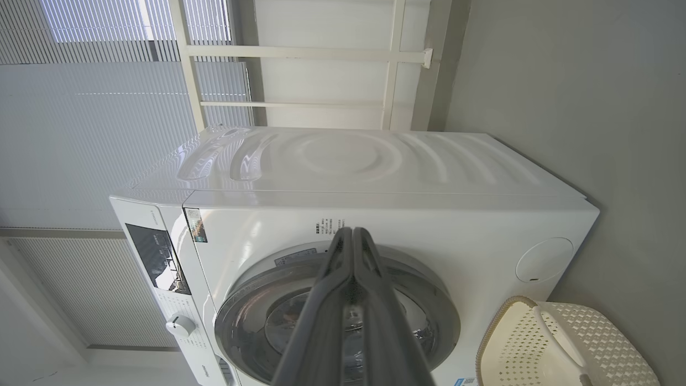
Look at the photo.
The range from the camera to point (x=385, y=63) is 1.066 metres.
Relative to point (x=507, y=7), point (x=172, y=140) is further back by 0.539 metres.
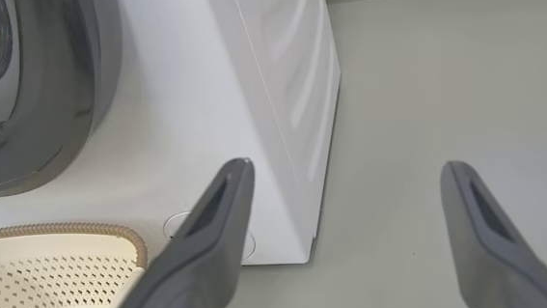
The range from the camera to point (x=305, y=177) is 0.573 metres.
